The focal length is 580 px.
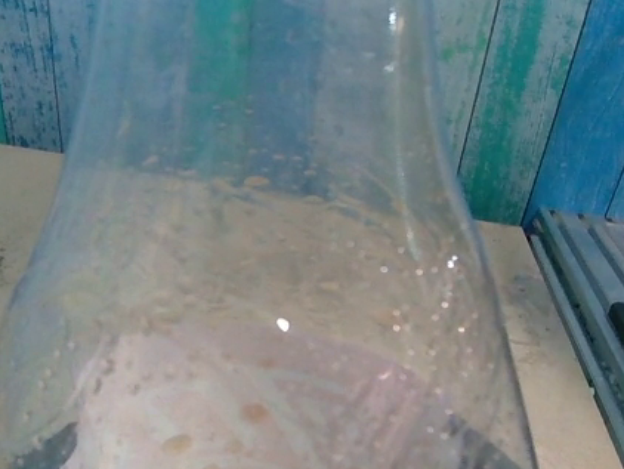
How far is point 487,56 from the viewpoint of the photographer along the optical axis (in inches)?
23.76

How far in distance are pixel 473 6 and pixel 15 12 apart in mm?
514

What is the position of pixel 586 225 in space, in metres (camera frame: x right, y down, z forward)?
(0.287, -0.009, 0.634)

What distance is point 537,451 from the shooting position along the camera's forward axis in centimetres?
32.4

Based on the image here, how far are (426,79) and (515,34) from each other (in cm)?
9.3

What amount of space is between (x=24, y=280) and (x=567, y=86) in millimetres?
538

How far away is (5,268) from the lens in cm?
41.6

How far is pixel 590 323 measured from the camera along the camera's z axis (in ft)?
1.556

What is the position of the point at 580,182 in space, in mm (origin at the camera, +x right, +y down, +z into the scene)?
(286, -55, 647)

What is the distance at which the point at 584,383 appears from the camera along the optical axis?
0.386 m

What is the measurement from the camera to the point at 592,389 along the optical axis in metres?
0.409

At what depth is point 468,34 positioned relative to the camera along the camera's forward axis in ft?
1.957

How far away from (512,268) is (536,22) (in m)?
0.248

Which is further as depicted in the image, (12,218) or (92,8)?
(92,8)

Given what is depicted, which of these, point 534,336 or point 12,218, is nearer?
point 534,336

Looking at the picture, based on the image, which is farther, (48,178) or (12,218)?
(48,178)

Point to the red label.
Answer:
(269, 336)

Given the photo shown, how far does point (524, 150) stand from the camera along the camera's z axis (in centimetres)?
63.9
